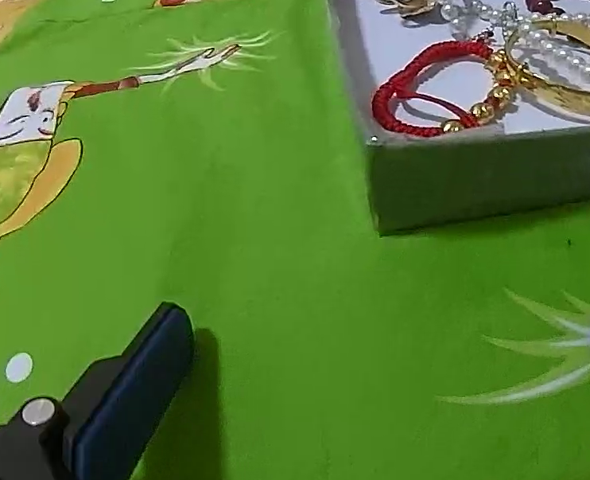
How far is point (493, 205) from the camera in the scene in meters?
0.131

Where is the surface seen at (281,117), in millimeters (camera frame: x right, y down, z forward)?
(-6, -45, 180)

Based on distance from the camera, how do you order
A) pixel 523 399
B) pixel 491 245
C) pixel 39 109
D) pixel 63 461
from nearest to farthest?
pixel 63 461 → pixel 523 399 → pixel 491 245 → pixel 39 109

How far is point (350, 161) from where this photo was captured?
160mm

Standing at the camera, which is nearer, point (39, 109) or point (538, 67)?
point (538, 67)

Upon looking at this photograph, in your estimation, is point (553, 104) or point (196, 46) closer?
point (553, 104)

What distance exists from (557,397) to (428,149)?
0.223 ft

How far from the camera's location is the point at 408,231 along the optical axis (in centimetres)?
13.8

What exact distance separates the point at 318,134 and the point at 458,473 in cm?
12.0

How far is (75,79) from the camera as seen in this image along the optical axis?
0.224 meters

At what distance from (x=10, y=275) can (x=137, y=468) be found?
0.083 m

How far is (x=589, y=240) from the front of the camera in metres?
0.124

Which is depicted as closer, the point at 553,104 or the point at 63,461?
the point at 63,461

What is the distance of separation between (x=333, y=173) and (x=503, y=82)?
7.5 centimetres

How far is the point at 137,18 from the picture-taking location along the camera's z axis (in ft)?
0.860

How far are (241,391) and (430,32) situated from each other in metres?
0.176

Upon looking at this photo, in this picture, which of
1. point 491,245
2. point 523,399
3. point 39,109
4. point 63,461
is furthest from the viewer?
point 39,109

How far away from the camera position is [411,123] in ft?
0.535

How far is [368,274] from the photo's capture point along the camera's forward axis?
0.430 feet

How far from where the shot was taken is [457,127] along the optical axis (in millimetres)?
151

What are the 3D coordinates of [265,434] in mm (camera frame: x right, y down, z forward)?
(-8, 45, 108)

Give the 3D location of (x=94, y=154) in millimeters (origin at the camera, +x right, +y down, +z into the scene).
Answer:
(-81, -31, 182)

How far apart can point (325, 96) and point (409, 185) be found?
0.249 ft
